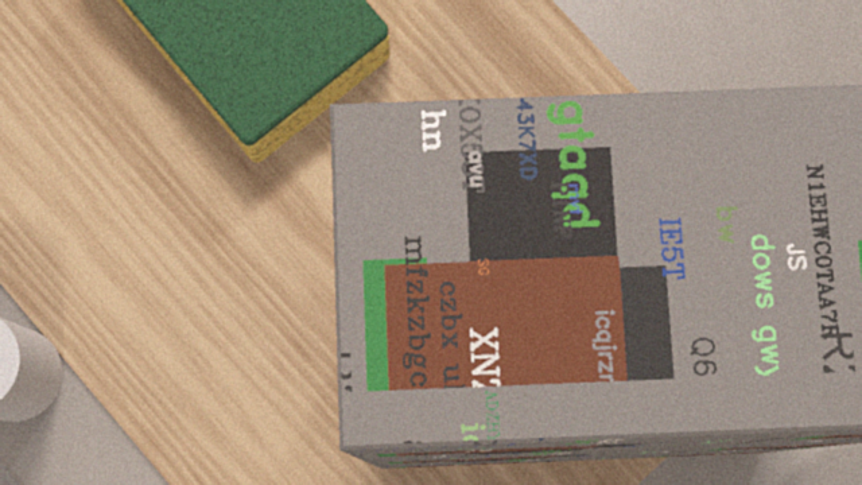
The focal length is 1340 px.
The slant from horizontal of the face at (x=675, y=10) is 0°.
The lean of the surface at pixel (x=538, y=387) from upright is 90°.
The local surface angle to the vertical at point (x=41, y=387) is 0°.
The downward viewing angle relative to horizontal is 80°.
